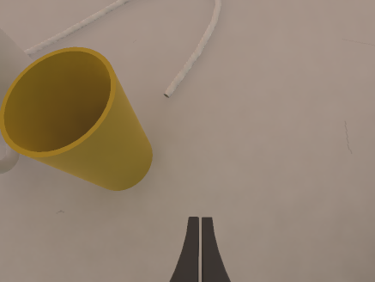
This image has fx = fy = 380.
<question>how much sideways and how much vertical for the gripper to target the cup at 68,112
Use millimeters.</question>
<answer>left 92, then up 10</answer>
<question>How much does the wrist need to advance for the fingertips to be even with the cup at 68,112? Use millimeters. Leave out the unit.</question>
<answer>114</answer>
